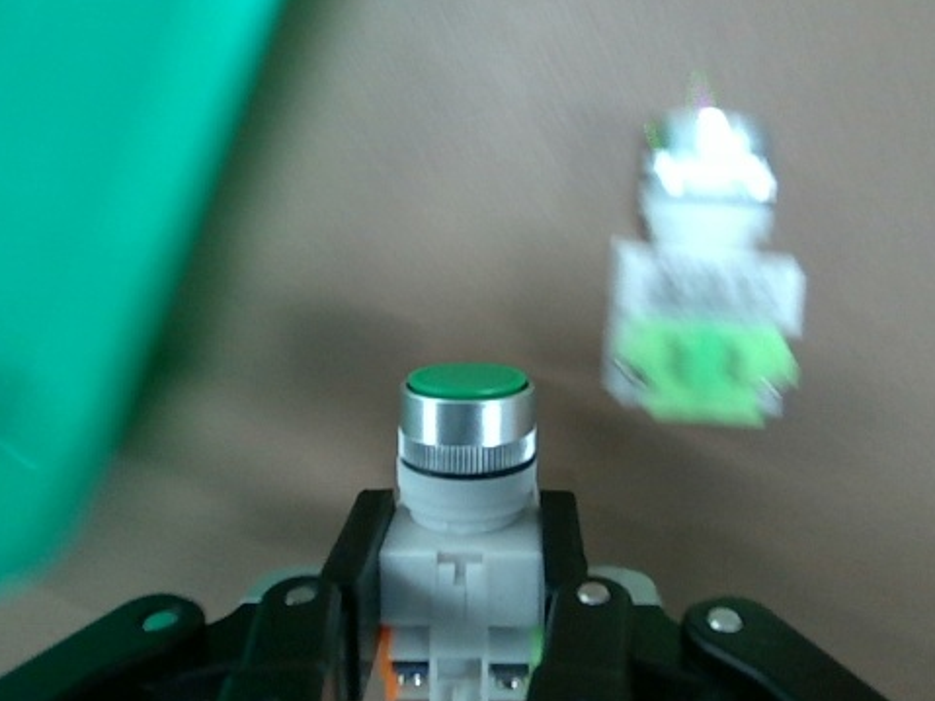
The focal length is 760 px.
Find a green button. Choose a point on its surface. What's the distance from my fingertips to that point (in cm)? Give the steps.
Where the fingertips would meet: pixel (464, 536), depth ≈ 16.4 cm
Green button: pixel (459, 379), depth ≈ 15.1 cm
Ahead = object depth − fingertip depth = 15.1 − 16.4 = -1.3 cm
Right of the fingertips ≈ 0.0 cm
Down from the fingertips ≈ -3.7 cm
Distance = √(ahead² + right² + down²) = √((-1.3)² + 0.0² + (-3.7)²) = 3.9 cm
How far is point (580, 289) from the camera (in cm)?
18.5
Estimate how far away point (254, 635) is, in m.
0.106
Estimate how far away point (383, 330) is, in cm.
18.7
